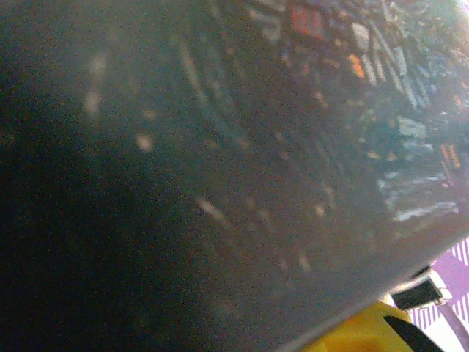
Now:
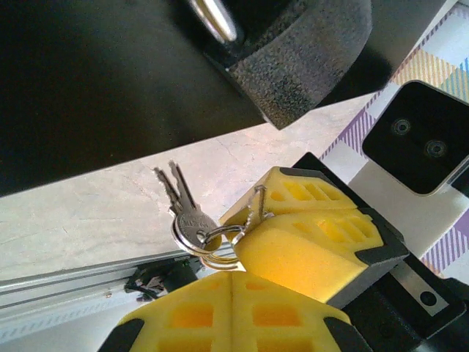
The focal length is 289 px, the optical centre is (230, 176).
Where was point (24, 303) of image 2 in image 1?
out of view
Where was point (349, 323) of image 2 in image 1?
on the gripper
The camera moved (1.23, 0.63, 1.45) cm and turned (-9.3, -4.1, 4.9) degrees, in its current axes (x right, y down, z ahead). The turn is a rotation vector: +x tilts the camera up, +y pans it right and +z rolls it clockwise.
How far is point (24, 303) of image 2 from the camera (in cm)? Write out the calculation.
In image 1: out of view, so can't triangulate
Estimated depth ≈ 36.2 cm
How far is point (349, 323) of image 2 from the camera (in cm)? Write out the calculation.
In image 1: it moves with the camera, so can't triangulate
Estimated depth ≈ 6.1 cm
